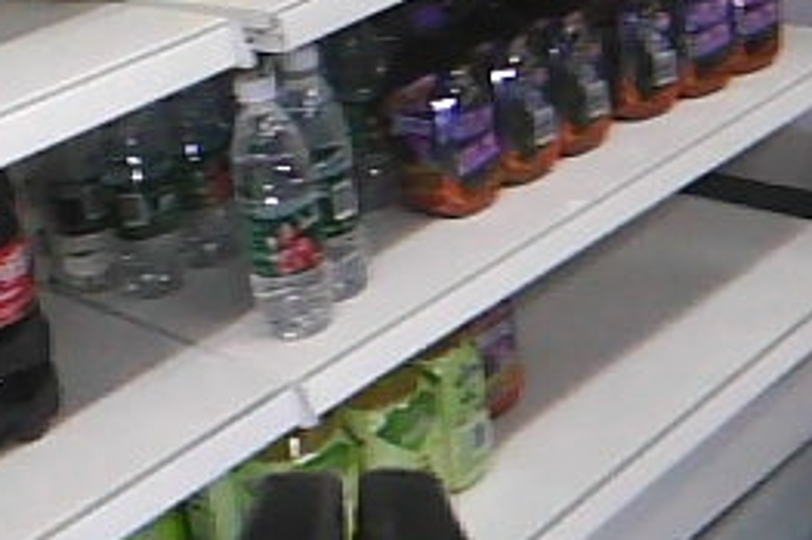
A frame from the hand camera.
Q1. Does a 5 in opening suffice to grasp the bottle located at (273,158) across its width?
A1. yes

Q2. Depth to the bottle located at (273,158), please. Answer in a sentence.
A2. Measured from the camera, the bottle located at (273,158) is 1084 mm away.

